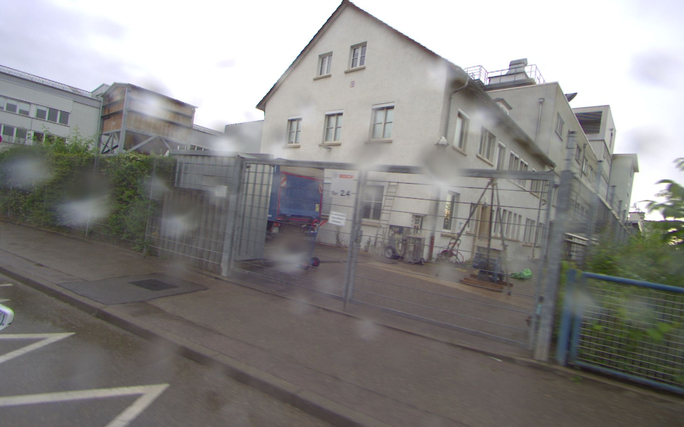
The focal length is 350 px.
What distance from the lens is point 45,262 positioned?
6.49 m

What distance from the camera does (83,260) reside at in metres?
6.82

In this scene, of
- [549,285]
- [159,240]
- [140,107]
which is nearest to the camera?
[549,285]

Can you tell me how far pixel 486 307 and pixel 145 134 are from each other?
12359 mm

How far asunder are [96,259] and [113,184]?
2.24m

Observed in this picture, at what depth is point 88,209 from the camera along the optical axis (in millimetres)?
9209

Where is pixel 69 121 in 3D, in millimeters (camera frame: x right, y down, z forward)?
(-35238, -12605, 45184)

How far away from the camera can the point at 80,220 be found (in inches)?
366

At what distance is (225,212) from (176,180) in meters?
1.97

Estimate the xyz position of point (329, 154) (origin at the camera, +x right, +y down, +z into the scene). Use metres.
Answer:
(-0.66, -3.06, 16.37)

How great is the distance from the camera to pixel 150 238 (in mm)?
7739

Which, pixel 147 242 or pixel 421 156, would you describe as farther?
pixel 421 156

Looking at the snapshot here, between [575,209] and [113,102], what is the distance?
608 inches

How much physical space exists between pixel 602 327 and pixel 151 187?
850cm

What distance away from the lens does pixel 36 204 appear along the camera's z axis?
413 inches

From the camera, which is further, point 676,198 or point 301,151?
point 301,151

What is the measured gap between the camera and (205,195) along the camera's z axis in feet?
23.0

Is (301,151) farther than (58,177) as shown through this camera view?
Yes

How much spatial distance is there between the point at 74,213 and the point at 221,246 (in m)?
5.47

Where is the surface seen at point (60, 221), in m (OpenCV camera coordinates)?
(-7.89, -0.04, 9.78)

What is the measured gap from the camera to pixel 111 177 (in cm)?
863

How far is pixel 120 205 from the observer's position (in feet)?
27.3

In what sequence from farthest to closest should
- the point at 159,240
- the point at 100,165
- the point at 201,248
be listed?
1. the point at 100,165
2. the point at 159,240
3. the point at 201,248
